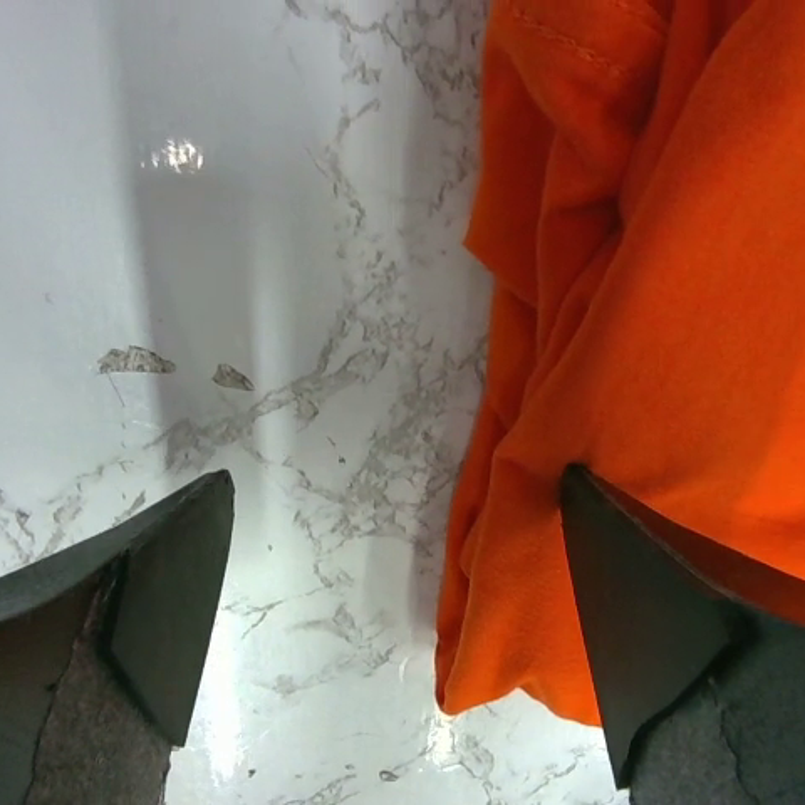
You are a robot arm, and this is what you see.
how far in front of the tool tip is the orange cloth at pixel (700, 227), along the approach
Use cm. Return JSON.

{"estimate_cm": 1.5}

How far must I translate sideways so my jaws align with the orange cloth (cm)? Return JSON. Positive means right.

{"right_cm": 5.4}

